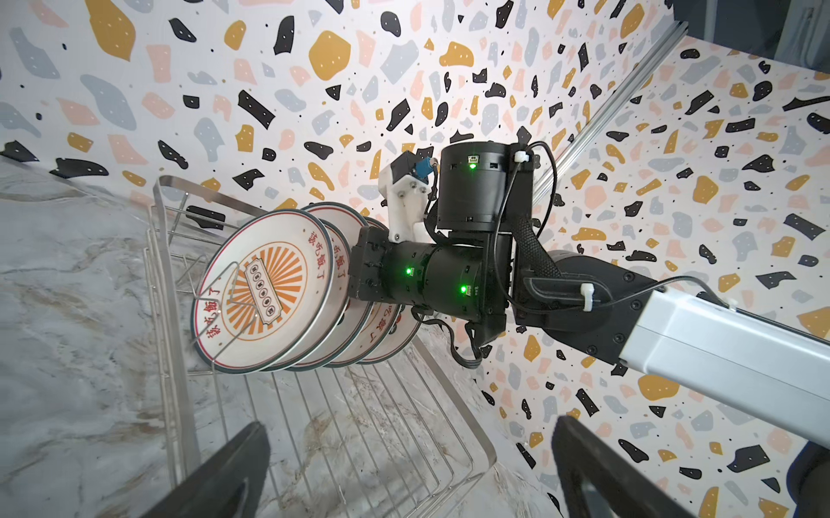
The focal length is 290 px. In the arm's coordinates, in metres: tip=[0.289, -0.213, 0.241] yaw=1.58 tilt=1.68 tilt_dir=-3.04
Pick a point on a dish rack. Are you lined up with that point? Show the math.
Dish rack: at (381, 446)
Spot straight below the gripper: below the image
Gap right in the image ~ 0.133 m
Gap up in the image ~ 0.235 m
Image right, in the arm's axes = (cos(yaw), sin(yaw)) = (cos(1.58), sin(1.58)) = (-0.009, 1.000)
Image up, in the arm's axes = (-sin(yaw), cos(yaw)) = (-1.000, -0.009)
Move = gap right * image right + gap up * image up = 0.133 * (-0.009, 1.000) + 0.235 * (-1.000, -0.009) = (-0.236, 0.131) m
Goal = tip + move = (0.289, -0.213) + (-0.236, 0.131) = (0.053, -0.082) m
Length of the move = sqrt((-0.236)**2 + 0.131**2) = 0.270 m
Lined up (within 0.02 m)? 0.270 >= 0.02, so no
